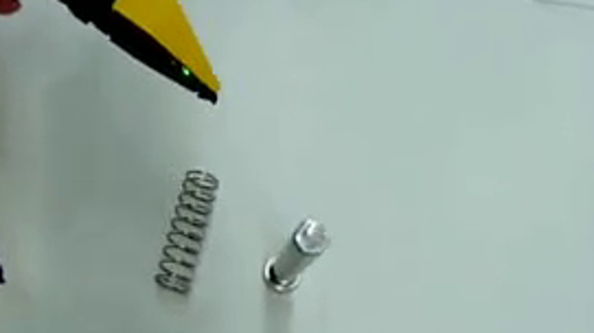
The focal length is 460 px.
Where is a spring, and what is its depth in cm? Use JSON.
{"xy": [185, 228], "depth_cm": 19.8}
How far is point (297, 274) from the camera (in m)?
0.174
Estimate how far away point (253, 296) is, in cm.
19.0
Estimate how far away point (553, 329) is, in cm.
19.5
